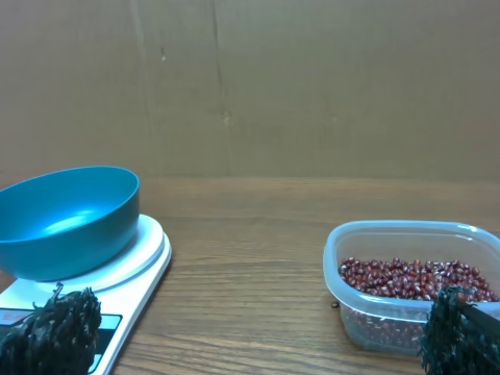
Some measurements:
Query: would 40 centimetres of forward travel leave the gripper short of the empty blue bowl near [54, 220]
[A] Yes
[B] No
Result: B
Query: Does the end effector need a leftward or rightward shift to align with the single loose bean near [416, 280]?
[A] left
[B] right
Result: B
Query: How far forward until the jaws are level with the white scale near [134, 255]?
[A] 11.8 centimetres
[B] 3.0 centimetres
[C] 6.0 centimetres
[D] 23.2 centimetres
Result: D
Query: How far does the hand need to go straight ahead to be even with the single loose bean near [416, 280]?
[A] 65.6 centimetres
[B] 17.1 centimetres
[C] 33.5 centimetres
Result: B
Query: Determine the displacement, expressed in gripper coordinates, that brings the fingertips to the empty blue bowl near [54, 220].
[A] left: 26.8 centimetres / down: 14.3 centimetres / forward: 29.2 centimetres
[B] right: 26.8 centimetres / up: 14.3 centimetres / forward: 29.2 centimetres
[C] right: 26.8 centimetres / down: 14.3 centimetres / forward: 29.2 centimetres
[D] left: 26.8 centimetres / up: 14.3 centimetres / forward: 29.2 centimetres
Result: A
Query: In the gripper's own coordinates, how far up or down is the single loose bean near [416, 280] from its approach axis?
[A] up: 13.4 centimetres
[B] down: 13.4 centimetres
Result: B
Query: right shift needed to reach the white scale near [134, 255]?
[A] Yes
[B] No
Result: B
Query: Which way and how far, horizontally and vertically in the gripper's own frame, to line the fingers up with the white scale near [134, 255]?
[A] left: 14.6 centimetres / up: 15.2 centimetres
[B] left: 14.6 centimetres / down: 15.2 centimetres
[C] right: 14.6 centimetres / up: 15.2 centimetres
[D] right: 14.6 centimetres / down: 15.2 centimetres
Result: B
